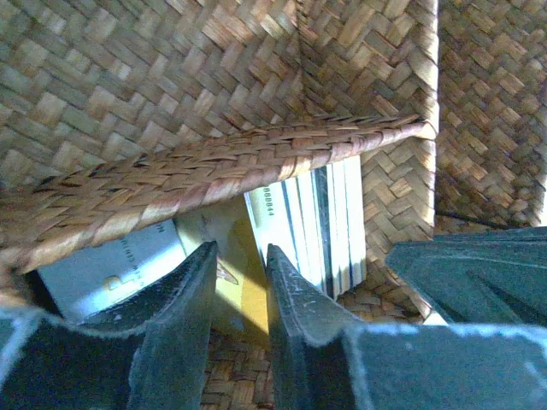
The surface at [137, 158] sits 155 mm from the camera.
The surface at [354, 292] sits 200 mm from the camera.
The surface at [258, 17] lies at a distance from the surface at [144, 120] of about 74 mm.
